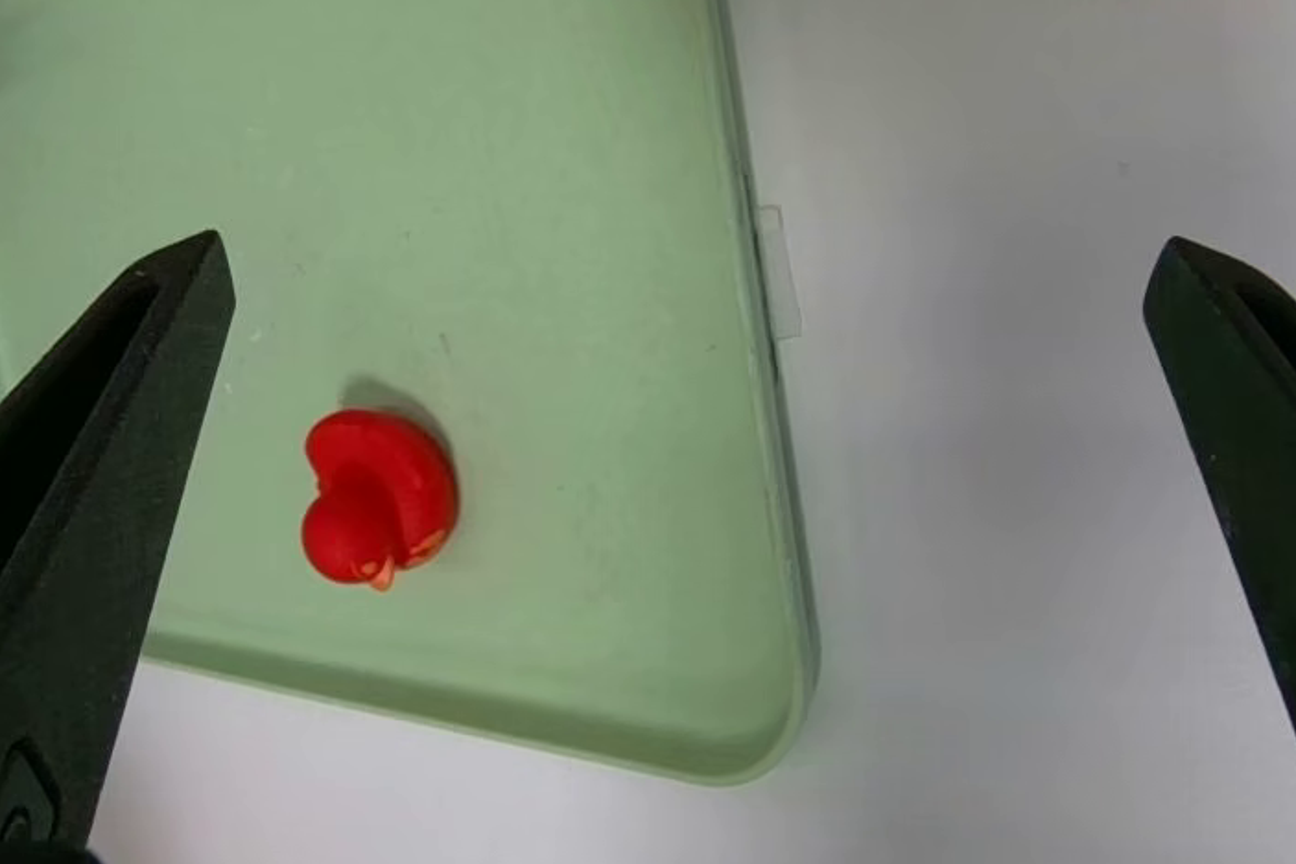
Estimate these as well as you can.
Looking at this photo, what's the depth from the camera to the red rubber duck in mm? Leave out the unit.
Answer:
329
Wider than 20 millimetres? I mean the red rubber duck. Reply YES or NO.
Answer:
YES
